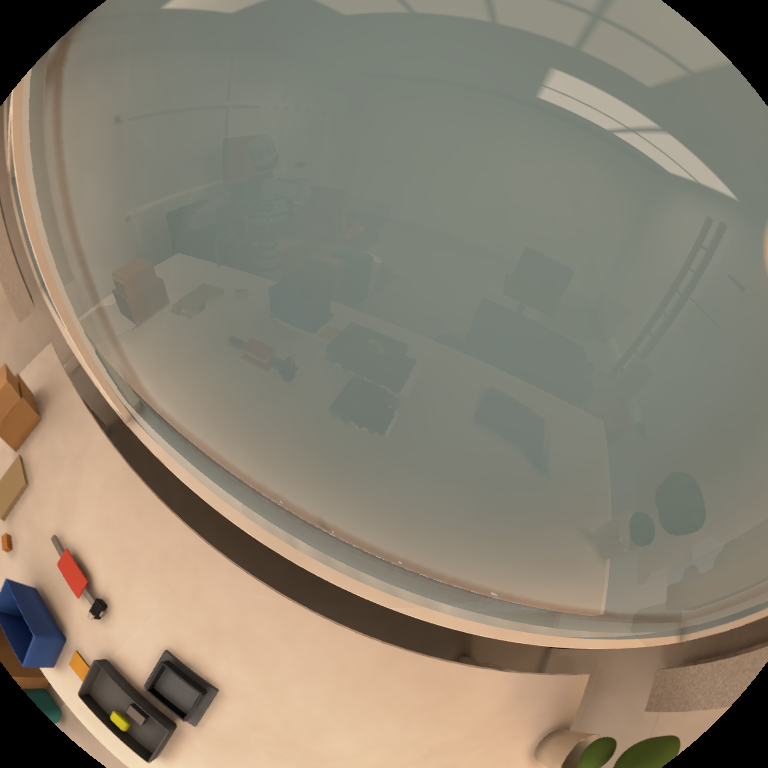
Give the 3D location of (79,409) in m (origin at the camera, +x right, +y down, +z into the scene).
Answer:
(-1.109, 0.093, 0.609)

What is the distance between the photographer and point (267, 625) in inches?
16.54

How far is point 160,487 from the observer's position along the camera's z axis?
3.758ft

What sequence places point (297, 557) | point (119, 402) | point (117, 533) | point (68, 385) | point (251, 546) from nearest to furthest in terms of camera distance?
point (297, 557) < point (119, 402) < point (117, 533) < point (68, 385) < point (251, 546)

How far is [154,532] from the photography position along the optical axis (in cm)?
48.0

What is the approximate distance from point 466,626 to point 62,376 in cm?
160.4

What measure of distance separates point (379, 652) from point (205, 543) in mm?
466

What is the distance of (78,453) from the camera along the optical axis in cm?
51.8

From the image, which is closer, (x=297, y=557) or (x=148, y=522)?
(x=297, y=557)

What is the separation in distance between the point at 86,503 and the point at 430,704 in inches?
40.43

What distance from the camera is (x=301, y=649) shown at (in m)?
0.40

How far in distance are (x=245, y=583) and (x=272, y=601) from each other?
73 millimetres

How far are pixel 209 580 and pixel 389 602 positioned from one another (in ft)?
1.43

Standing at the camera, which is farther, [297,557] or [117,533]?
[117,533]

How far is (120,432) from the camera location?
49.71 inches

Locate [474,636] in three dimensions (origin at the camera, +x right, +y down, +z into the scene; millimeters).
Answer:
(431, 1204, 935)

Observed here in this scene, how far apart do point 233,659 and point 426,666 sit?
42.0 centimetres

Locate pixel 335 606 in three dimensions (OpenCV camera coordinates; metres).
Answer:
(-0.215, 0.987, 0.986)

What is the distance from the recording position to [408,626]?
96.1 cm

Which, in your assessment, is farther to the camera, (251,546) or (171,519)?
(251,546)

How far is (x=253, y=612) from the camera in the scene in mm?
432

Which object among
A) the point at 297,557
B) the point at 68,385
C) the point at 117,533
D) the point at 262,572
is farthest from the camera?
the point at 262,572

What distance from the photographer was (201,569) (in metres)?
0.46
